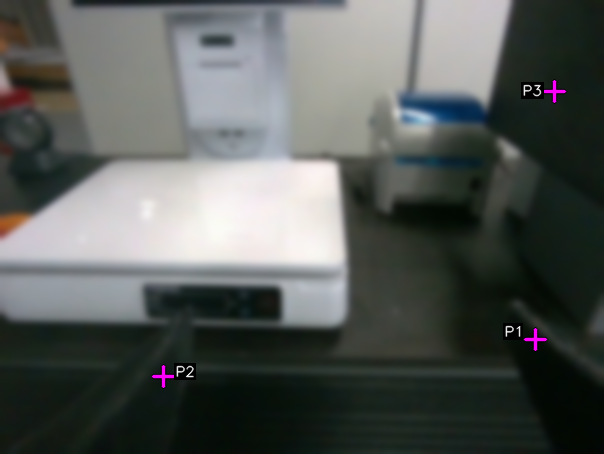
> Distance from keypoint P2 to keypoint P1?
roughly 3.3 in
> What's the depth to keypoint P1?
roughly 3.4 in
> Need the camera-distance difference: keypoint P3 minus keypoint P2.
roughly 10.4 in
